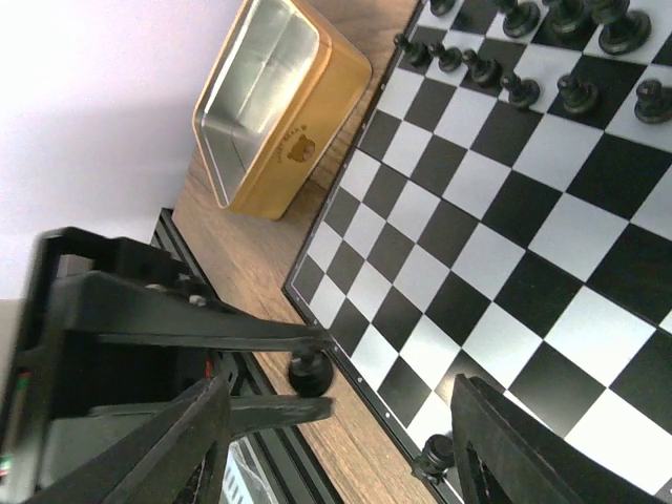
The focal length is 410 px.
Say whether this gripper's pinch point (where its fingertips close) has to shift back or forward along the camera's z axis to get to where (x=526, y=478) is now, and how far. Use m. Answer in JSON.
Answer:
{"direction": "back", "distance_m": 0.035}

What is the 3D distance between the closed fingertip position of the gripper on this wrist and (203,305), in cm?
9.0

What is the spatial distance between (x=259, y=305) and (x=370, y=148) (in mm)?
202

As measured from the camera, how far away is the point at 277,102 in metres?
0.48

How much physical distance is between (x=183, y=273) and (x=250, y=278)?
0.834ft

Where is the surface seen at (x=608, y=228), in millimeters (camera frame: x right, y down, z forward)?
(123, -11, 181)

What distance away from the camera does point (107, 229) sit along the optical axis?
673 mm

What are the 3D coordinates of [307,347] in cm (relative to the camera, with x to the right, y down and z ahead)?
(-0.8, 2.8, 11.9)

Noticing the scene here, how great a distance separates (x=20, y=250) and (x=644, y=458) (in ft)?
2.50

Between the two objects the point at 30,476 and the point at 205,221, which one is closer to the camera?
the point at 30,476

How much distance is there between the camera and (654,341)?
0.536 ft

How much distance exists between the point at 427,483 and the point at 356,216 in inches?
7.04

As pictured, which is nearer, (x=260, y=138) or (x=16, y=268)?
(x=260, y=138)

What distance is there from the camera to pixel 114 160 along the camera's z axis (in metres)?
0.63

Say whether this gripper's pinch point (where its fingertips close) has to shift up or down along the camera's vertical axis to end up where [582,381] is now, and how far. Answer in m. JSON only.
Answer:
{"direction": "down", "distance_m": 0.023}

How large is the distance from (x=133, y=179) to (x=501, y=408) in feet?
2.29

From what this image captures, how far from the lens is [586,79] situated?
19.8 centimetres

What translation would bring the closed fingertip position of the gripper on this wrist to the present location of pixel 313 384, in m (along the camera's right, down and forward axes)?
(-0.008, 0.005, 0.026)

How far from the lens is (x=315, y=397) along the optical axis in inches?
4.75

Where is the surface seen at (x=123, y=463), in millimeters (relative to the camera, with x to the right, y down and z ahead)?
(-30, 30, 57)

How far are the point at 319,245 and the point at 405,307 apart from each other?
103mm

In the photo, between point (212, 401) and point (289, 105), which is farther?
point (289, 105)

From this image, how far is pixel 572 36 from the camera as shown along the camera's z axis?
20.5 cm

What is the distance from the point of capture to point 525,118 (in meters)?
0.22

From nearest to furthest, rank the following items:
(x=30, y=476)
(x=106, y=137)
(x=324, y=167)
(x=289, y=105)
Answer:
(x=30, y=476), (x=289, y=105), (x=324, y=167), (x=106, y=137)

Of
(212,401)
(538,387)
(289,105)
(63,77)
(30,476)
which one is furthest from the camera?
(63,77)

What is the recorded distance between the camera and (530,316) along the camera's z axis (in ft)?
0.66
